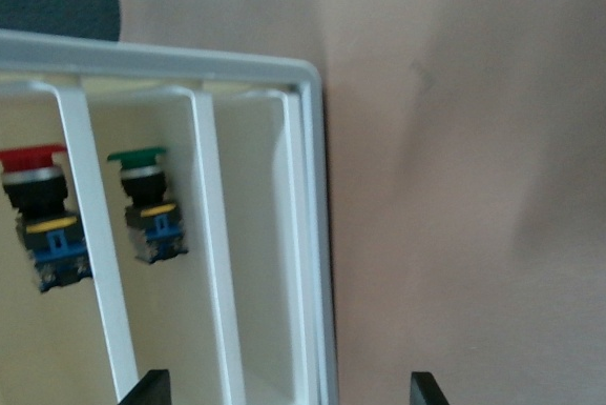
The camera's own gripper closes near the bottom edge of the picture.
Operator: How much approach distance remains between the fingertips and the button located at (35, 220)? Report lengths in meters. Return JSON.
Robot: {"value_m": 0.06}
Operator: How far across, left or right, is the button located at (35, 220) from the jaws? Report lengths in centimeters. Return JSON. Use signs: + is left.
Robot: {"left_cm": 14}
